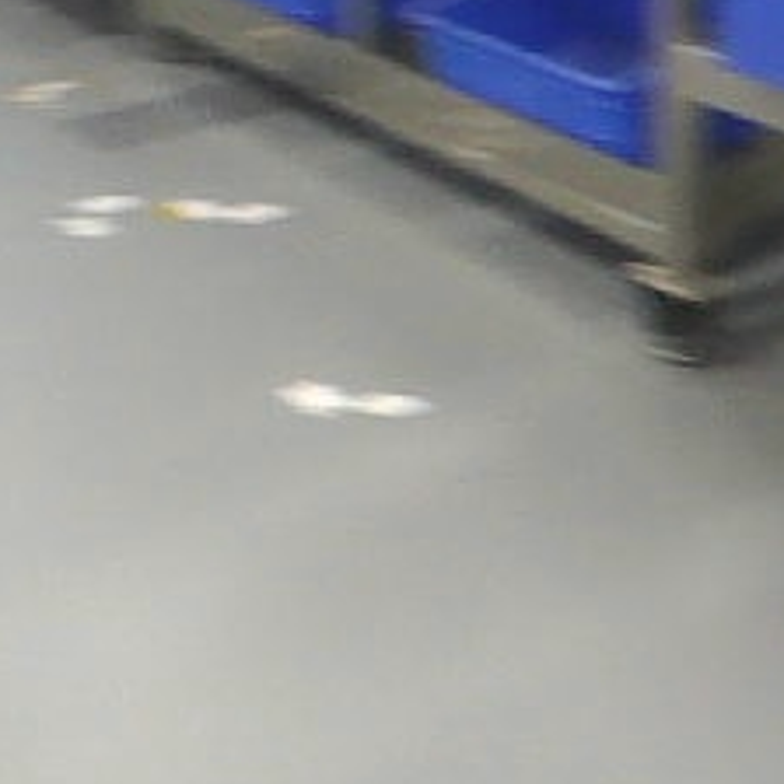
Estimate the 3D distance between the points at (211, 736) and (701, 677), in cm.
42.5
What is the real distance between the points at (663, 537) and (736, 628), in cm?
16.3
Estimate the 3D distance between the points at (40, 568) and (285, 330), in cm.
54.8
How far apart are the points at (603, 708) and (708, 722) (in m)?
0.090
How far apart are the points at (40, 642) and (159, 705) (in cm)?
14.8
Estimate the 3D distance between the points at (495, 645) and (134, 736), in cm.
32.7
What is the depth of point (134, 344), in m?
2.120
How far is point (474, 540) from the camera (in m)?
1.717
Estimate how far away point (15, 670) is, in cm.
153.6
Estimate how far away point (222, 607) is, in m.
1.614
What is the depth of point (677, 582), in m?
1.619
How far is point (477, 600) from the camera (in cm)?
162.4
